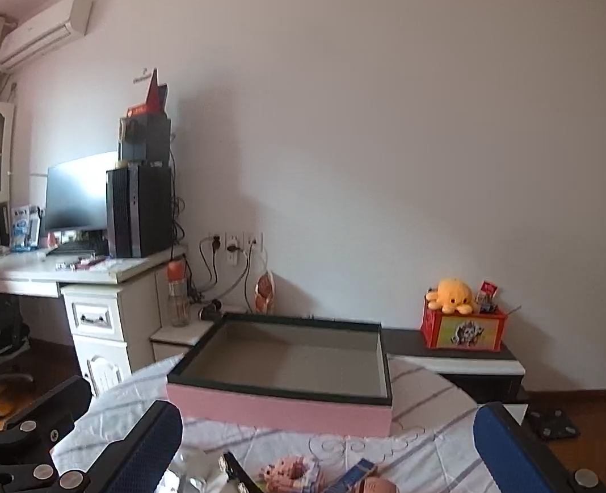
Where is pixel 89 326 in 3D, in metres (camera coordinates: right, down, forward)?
(-0.798, 0.260, 1.105)

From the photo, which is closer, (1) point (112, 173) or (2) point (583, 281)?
(1) point (112, 173)

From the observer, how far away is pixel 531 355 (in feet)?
4.622

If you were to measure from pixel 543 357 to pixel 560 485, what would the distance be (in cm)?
183.6

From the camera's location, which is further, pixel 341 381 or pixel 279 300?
pixel 279 300

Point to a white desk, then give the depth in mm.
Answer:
[63, 275], 1099 mm

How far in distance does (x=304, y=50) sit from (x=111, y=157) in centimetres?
98.4

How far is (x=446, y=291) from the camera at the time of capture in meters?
1.269

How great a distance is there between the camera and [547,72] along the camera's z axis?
4.045 ft

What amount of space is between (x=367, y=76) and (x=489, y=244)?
90.0 centimetres

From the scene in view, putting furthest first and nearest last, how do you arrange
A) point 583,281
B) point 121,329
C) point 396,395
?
point 583,281 > point 121,329 > point 396,395

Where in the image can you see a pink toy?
(290, 477)

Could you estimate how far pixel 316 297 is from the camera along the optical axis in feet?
5.017

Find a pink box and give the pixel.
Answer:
(287,372)

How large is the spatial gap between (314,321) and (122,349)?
0.867m

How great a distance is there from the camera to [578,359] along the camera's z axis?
136.6cm

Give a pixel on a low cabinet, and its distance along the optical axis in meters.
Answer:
(463, 360), 1.164 meters

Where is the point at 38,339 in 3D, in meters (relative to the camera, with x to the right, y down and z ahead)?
(-1.858, 0.540, 1.859)

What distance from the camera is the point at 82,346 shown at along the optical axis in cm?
113.0

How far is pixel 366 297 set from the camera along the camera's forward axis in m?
1.495

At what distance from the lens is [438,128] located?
4.470 feet
